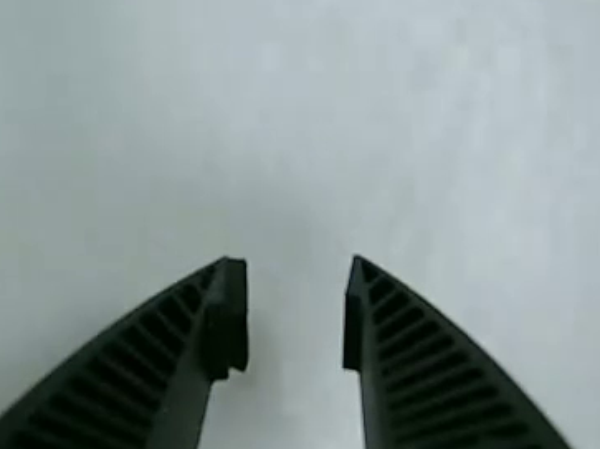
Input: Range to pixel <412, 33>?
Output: about 177mm
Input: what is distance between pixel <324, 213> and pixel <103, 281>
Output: about 55mm
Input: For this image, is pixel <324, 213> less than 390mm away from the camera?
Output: yes
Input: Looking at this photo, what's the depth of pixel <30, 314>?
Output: about 179mm
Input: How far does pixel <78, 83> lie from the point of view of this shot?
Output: about 186mm
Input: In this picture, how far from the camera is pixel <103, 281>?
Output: about 178mm
